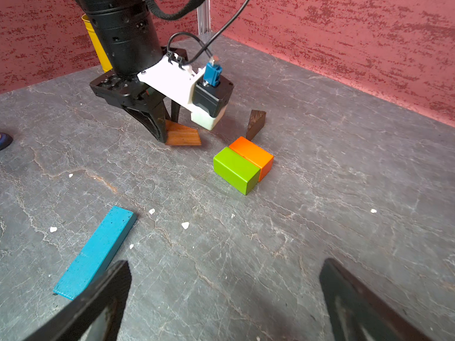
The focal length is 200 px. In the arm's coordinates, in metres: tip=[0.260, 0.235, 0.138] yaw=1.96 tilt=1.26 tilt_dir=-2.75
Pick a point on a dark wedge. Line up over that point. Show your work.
Dark wedge: pixel (256, 123)
Where the gripper would land: (226, 324)
Error right in the picture ≈ 0.053 m
Error up in the picture ≈ 0.245 m
Picture right, in the arm's axes = (cos(yaw), sin(yaw)) = (cos(1.96), sin(1.96)) = (-0.379, 0.925)
Picture up, in the arm's axes = (-sin(yaw), cos(yaw)) = (-0.925, -0.379)
Move = error right × picture right + error up × picture up = 0.053 × (-0.379, 0.925) + 0.245 × (-0.925, -0.379) = (-0.247, -0.044) m
New position = tip + move = (0.260, 0.235) + (-0.247, -0.044) = (0.013, 0.191) m
Length of the move = √((-0.247)² + (-0.044)²) = 0.251 m
Already lined up (within 0.02 m)? 0.251 ≥ 0.02, so no
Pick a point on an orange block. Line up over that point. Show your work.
Orange block: pixel (252, 154)
Where the gripper would land: (226, 324)
Error right in the picture ≈ 0.037 m
Error up in the picture ≈ 0.173 m
Picture right, in the arm's axes = (cos(yaw), sin(yaw)) = (cos(1.96), sin(1.96)) = (-0.379, 0.925)
Picture up, in the arm's axes = (-sin(yaw), cos(yaw)) = (-0.925, -0.379)
Move = error right × picture right + error up × picture up = 0.037 × (-0.379, 0.925) + 0.173 × (-0.925, -0.379) = (-0.174, -0.031) m
New position = tip + move = (0.260, 0.235) + (-0.174, -0.031) = (0.086, 0.204) m
Length of the move = √((-0.174)² + (-0.031)²) = 0.177 m
Already lined up (within 0.02 m)? 0.177 ≥ 0.02, so no
